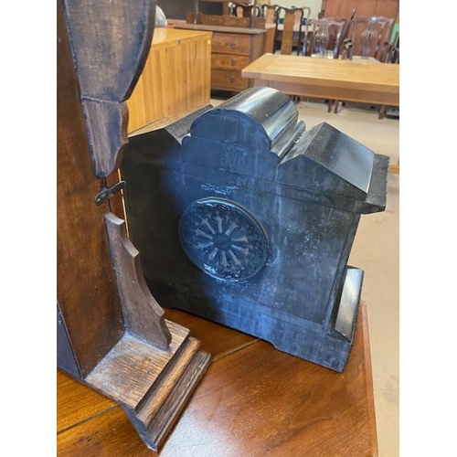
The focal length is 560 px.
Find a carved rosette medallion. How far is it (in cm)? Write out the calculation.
Pixel: (223, 239)
Edges: (185, 212), (262, 267)
Size in pixels = √((262 − 185)² + (267 − 212)²) = 95 px
Physical size ≈ 12.7 cm
Distance from the camera = focal length × physical size / size in pixels = 560 × 12.7 / 95 = 74.9 cm
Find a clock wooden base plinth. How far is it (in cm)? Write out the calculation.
Pixel: (151, 380)
Edges: (120, 405), (199, 343)
Size in pixels = √((199 − 120)² + (405 − 343)²) = 100 px
Physical size ≈ 12.9 cm
Distance from the camera = focal length × physical size / size in pixels = 560 × 12.9 / 100 = 72.2 cm
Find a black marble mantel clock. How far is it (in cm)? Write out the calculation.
Pixel: (255, 219)
Edges: (167, 126), (354, 329)
Size in pixels = √((354 − 167)² + (329 − 126)²) = 276 px
Physical size ≈ 36.1 cm
Distance from the camera = focal length × physical size / size in pixels = 560 × 36.1 / 276 = 73.2 cm
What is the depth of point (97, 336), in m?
0.709
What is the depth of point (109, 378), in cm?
71.0
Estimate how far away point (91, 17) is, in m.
0.592
